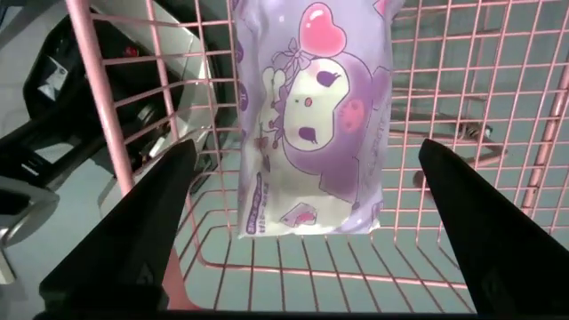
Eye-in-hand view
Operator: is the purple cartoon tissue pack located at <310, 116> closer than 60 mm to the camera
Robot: No.
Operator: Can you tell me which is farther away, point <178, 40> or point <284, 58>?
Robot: Point <178, 40>.
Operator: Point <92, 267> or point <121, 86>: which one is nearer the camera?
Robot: Point <92, 267>.
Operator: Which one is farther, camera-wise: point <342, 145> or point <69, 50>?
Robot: Point <69, 50>.
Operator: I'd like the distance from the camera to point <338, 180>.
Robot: About 155 mm.
